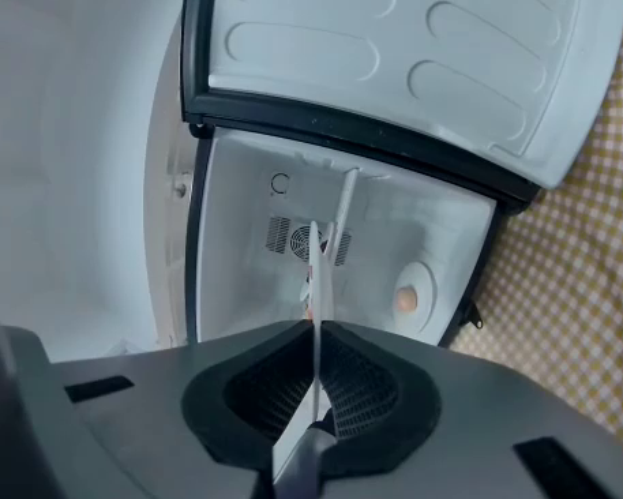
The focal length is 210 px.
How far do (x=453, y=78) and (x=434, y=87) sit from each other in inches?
0.85

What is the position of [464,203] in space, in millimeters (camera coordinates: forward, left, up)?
(292, -257, 71)

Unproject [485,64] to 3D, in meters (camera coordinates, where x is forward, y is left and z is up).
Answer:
(0.106, -0.160, 0.163)

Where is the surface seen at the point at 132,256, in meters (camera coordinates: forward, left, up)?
(1.267, 1.313, -0.091)

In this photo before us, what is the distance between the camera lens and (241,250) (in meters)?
0.45

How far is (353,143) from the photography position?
0.618 feet

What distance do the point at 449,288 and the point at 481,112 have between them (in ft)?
0.93

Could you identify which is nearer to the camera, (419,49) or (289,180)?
(419,49)

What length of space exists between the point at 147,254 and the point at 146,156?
0.67 metres

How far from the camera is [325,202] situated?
457 mm

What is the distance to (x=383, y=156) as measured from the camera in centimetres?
20.1

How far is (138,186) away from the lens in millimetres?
1077

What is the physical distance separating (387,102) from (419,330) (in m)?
0.39

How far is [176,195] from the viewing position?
8.230 ft

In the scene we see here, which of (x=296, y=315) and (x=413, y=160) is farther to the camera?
(x=296, y=315)

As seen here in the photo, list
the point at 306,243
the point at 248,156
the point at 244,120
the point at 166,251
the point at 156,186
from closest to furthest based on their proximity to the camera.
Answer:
1. the point at 244,120
2. the point at 248,156
3. the point at 306,243
4. the point at 156,186
5. the point at 166,251

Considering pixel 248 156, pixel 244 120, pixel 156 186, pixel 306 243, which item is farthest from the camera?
pixel 156 186

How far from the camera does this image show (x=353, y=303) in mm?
532

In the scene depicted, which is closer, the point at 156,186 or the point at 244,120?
the point at 244,120

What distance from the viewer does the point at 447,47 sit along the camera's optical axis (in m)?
0.11

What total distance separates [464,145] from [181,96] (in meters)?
0.31

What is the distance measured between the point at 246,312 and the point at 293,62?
473 mm

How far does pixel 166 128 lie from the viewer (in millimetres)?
1072
